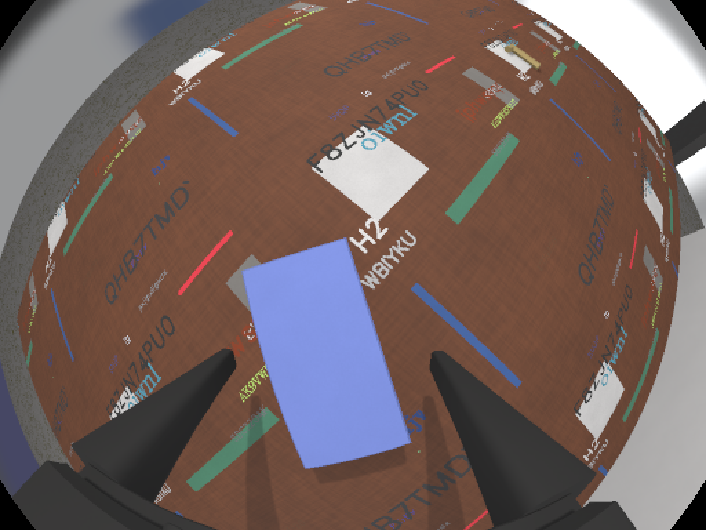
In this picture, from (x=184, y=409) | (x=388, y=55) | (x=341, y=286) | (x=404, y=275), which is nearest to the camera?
(x=184, y=409)

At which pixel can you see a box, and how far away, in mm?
(324,355), 94 mm

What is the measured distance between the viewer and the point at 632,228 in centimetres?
13.2

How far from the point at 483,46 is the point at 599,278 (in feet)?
0.802

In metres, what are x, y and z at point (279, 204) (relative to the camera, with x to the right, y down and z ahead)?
(-0.041, -0.033, 0.135)

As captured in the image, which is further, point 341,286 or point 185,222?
point 185,222

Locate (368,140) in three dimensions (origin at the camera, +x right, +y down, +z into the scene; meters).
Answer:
(0.010, -0.076, 0.143)

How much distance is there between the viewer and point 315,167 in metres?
0.140

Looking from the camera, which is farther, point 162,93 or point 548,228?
point 162,93

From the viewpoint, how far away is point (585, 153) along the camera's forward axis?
0.146m

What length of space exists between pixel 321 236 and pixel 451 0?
15.55 inches

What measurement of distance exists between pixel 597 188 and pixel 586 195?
0.95 inches

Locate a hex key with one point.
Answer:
[521, 55]

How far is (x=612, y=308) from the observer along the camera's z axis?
0.119 meters

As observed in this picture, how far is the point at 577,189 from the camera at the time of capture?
0.451ft

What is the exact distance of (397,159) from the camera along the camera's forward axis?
0.460ft

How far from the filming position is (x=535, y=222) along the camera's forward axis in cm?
13.2

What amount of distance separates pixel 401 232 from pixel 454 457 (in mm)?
128

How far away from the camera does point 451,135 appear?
0.144 m
